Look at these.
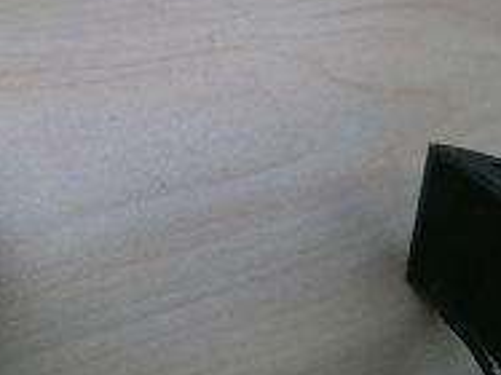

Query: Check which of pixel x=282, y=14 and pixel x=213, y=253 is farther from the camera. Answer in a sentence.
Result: Pixel x=282, y=14 lies farther out.
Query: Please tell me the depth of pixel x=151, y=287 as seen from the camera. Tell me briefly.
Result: Roughly 10.2 cm.
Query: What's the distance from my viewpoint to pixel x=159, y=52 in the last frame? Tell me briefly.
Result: Looks like 12.3 cm.
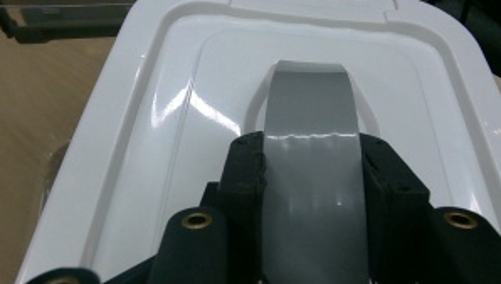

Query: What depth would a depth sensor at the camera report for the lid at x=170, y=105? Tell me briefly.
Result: Roughly 18.1 cm.
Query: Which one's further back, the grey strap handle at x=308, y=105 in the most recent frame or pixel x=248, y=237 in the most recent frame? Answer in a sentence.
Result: The grey strap handle at x=308, y=105 in the most recent frame is deeper.
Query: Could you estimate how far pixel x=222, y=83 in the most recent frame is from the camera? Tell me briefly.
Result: 18.6 cm, roughly.
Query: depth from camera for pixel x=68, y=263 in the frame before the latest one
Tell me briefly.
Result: 10.1 cm or so.
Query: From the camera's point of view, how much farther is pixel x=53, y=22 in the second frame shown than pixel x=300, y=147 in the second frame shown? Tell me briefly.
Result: Roughly 14.7 cm.
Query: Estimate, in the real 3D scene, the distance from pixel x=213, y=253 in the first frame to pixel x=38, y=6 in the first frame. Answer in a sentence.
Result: It's about 6.8 cm.
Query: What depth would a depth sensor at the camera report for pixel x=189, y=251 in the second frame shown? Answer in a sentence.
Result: It's 6.2 cm away.
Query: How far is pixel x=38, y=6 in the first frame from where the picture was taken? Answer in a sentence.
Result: It's roughly 12.2 cm from the lens.
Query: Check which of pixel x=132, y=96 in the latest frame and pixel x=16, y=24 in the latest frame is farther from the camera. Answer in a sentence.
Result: Pixel x=16, y=24 in the latest frame is further.
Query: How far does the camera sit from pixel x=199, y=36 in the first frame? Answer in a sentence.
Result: It's about 12.6 cm away.
